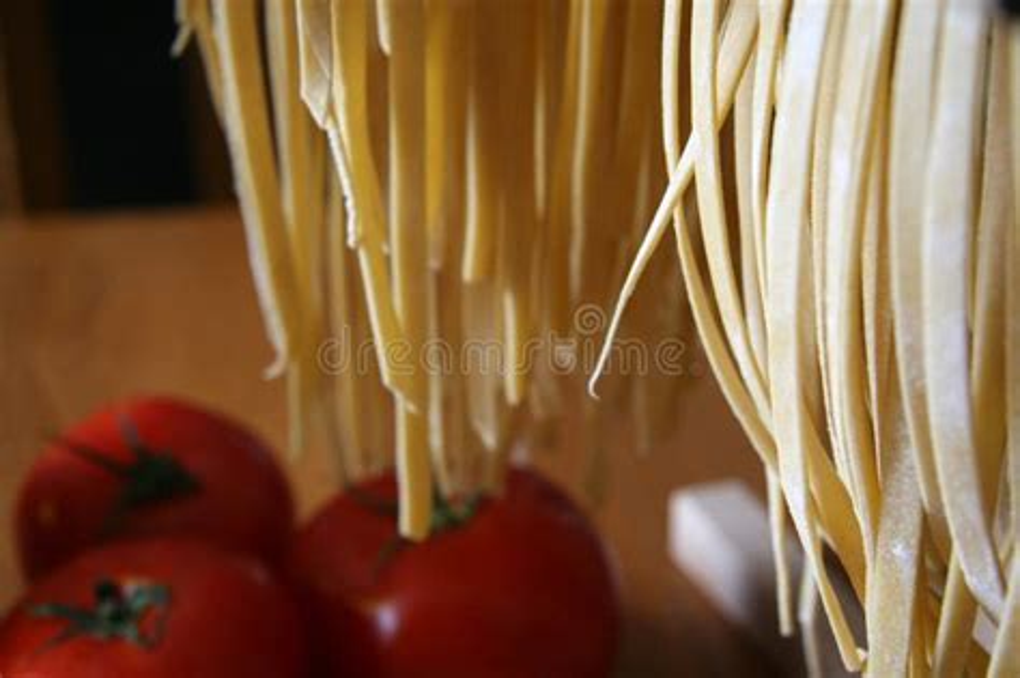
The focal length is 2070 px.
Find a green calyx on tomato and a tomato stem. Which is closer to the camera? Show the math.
Green calyx on tomato: pixel (112, 614), depth ≈ 50.9 cm
Tomato stem: pixel (138, 474), depth ≈ 57.8 cm
Compare the depths: 50.9 < 57.8
Answer: green calyx on tomato
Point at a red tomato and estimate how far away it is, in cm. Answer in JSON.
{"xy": [151, 485], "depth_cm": 57.6}
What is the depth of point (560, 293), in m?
0.479
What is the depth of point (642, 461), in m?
0.685
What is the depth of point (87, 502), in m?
0.575
